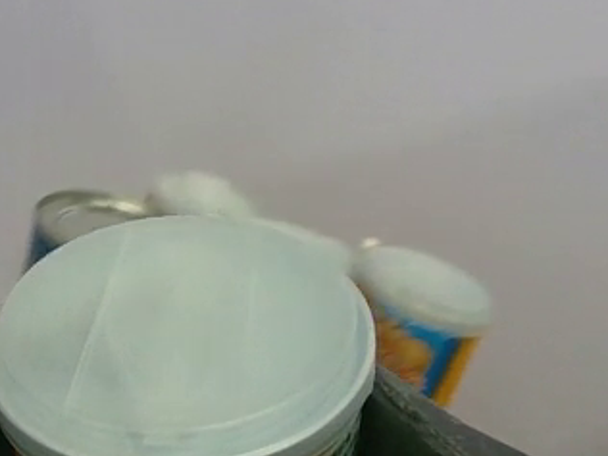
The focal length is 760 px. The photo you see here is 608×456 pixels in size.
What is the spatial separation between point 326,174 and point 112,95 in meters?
0.242

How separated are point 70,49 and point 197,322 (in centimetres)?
73.1

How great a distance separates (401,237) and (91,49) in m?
0.372

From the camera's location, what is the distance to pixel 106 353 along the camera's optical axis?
116mm

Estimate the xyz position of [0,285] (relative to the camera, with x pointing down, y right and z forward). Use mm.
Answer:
(70, -374, 890)

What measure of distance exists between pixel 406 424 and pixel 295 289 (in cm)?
3.2

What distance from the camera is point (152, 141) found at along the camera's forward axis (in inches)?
30.88

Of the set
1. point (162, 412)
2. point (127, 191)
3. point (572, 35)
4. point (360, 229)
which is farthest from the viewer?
point (127, 191)

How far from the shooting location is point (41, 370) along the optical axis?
0.368ft

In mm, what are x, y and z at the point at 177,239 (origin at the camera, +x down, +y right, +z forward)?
(2, -24, 141)

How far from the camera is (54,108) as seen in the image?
807 mm

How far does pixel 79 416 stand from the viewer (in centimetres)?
10.6

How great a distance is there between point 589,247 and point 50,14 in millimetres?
573

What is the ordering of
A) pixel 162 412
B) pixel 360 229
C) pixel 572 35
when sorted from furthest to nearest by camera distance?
1. pixel 360 229
2. pixel 572 35
3. pixel 162 412

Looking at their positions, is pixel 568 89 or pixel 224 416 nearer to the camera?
pixel 224 416

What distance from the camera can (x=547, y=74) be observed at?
670mm

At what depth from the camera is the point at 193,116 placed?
765 millimetres

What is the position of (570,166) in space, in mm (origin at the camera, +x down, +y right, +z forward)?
(-51, 223, 682)

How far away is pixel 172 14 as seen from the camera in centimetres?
74.6

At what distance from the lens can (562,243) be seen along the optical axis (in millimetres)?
699

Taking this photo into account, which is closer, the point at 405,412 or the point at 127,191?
the point at 405,412

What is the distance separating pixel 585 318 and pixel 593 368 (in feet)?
0.159

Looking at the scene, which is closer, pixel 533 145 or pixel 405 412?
pixel 405 412
